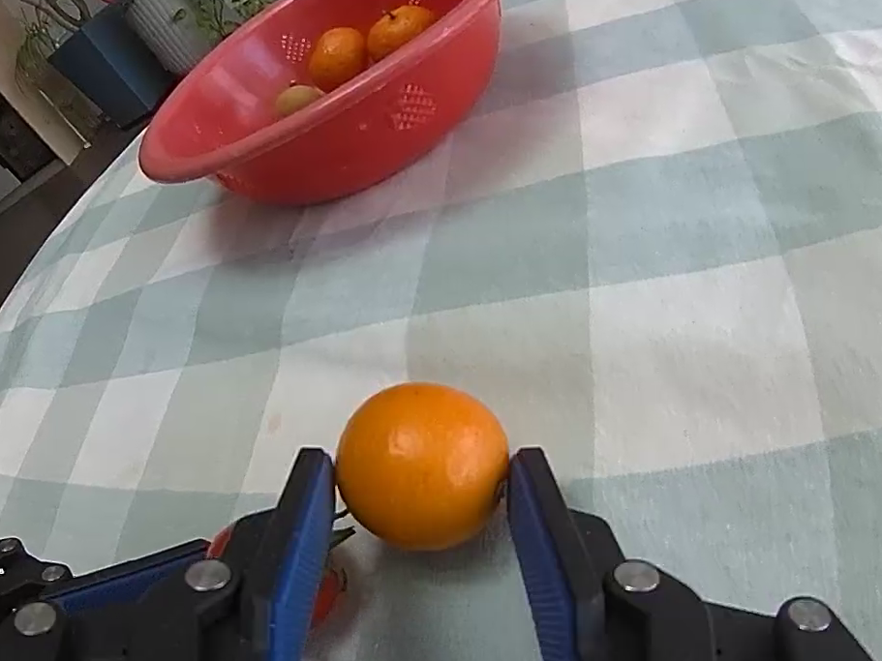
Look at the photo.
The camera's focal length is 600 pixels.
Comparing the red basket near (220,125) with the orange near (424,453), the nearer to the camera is the orange.
